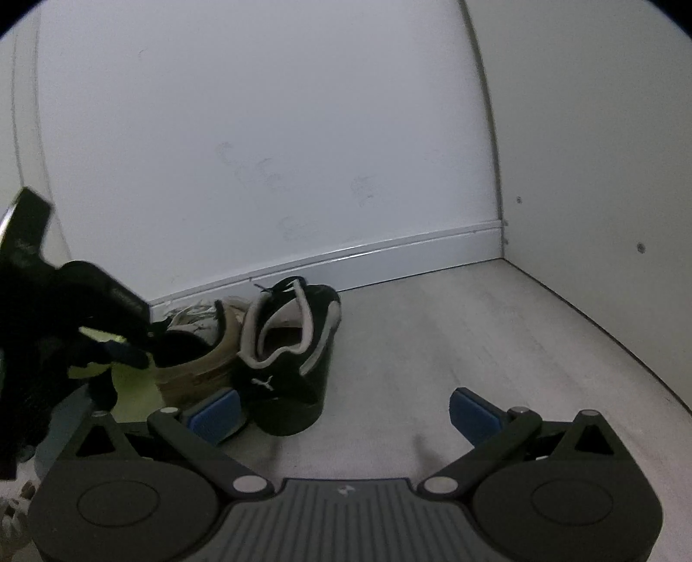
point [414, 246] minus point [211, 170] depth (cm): 6.4
